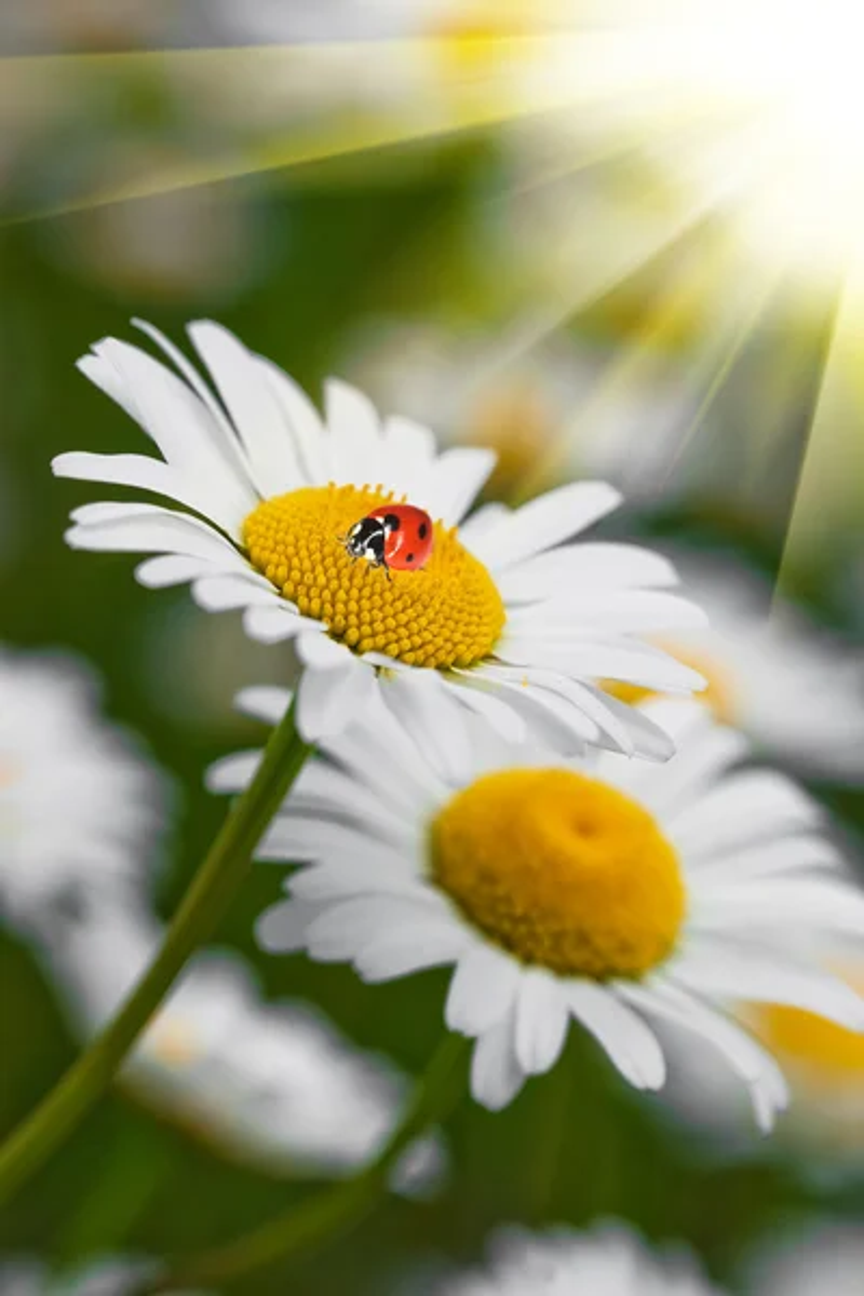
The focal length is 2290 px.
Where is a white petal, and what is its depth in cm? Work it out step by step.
Position in the image: (599, 659)
Endpoints: (495, 644), (703, 679)
Apparent size = √((703 − 495)² + (679 − 644)²) = 211 px
True size ≈ 1.6 cm
Depth = focal length × true size ÷ apparent size = 2290 × 1.6 ÷ 211 = 17.4 cm
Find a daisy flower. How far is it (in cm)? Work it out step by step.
Position in the image: (353, 610)
Endpoints: (81, 363), (690, 687)
Apparent size = √((690 − 81)² + (687 − 363)²) = 690 px
True size ≈ 5.3 cm
Depth = focal length × true size ÷ apparent size = 2290 × 5.3 ÷ 690 = 17.6 cm
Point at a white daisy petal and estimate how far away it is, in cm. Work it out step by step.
Position in the image: (152, 482)
Endpoints: (59, 454), (249, 510)
Apparent size = √((249 − 59)² + (510 − 454)²) = 198 px
True size ≈ 1.4 cm
Depth = focal length × true size ÷ apparent size = 2290 × 1.4 ÷ 198 = 16.2 cm
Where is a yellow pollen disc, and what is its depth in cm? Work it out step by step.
Position in the image: (363, 590)
Endpoints: (249, 517), (495, 640)
Apparent size = √((495 − 249)² + (640 − 517)²) = 275 px
True size ≈ 2.1 cm
Depth = focal length × true size ÷ apparent size = 2290 × 2.1 ÷ 275 = 17.5 cm
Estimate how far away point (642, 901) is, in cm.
19.5
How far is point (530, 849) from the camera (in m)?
0.19
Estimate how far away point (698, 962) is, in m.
0.20
